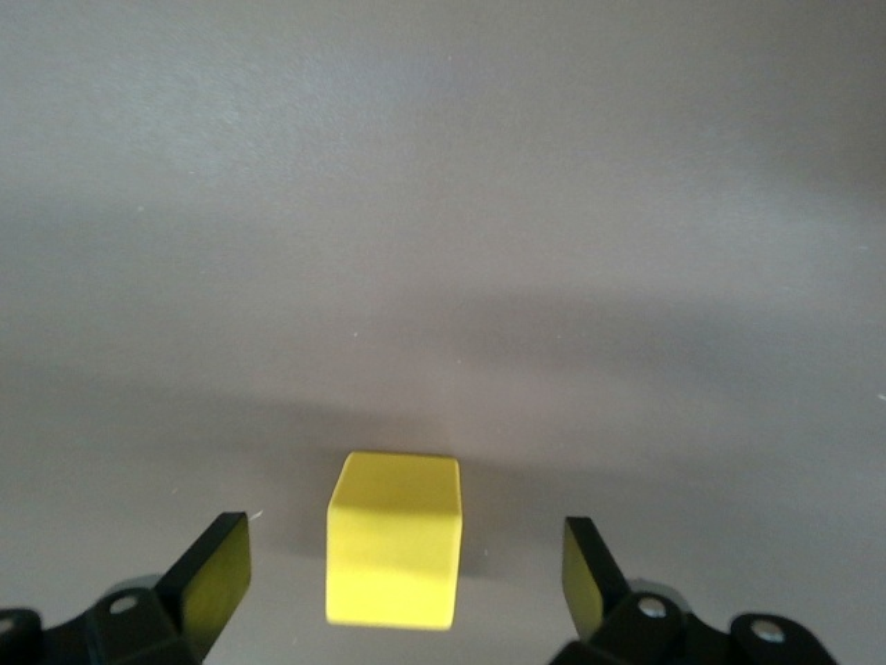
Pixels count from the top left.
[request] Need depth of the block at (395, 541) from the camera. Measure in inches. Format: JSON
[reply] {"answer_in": 7.8}
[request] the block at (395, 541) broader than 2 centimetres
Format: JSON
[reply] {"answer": true}
